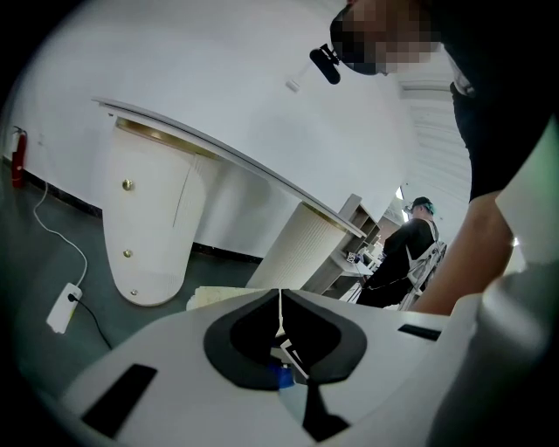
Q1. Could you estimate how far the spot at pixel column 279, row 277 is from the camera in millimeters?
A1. Roughly 653 mm.

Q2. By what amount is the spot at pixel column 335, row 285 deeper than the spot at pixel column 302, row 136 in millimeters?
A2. Roughly 852 mm.

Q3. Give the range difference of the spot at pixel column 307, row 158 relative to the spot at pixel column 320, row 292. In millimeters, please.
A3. Roughly -312 mm.

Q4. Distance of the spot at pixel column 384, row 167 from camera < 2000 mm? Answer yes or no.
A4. Yes.

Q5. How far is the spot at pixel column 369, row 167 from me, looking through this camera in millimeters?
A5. Roughly 1127 mm.

